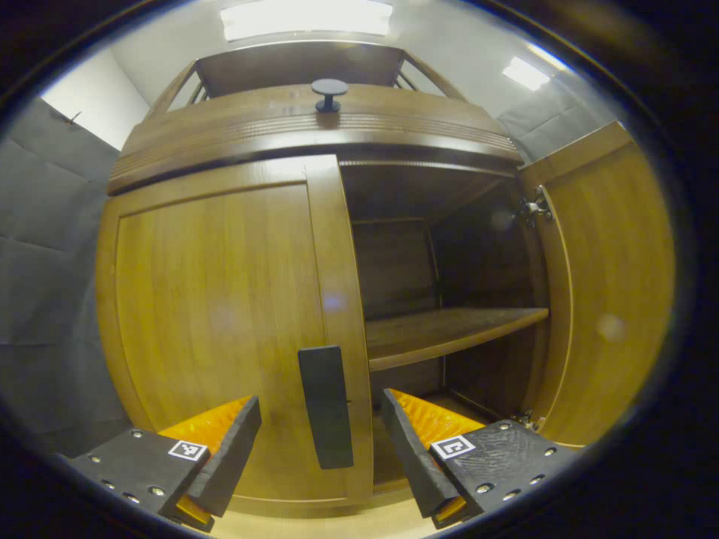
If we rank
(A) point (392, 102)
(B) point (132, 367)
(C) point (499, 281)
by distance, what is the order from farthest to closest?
(C) point (499, 281) → (A) point (392, 102) → (B) point (132, 367)

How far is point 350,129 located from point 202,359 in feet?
1.106

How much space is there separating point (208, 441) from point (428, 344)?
217 millimetres

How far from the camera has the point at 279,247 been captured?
21.9 centimetres

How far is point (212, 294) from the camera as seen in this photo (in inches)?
7.77

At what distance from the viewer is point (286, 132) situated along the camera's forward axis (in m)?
0.229

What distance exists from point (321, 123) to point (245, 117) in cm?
10.1

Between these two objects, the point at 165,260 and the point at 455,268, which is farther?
the point at 455,268

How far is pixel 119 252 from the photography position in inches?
6.69

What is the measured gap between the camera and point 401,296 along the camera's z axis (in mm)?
600

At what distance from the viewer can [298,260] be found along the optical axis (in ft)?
0.726

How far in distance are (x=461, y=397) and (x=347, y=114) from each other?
2.261 ft

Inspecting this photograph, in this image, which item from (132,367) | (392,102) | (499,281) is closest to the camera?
(132,367)

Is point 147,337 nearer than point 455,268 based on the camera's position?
Yes

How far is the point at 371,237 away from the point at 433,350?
0.414 meters

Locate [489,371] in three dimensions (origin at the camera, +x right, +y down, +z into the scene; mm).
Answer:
(286, 233, 409)

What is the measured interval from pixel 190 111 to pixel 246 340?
367 millimetres

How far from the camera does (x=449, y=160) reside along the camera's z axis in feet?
0.926

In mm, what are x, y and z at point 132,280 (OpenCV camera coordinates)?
(-243, 12, 173)

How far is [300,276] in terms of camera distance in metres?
0.220

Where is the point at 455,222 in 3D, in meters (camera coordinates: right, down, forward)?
(0.219, -0.117, 0.500)

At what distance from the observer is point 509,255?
1.180ft
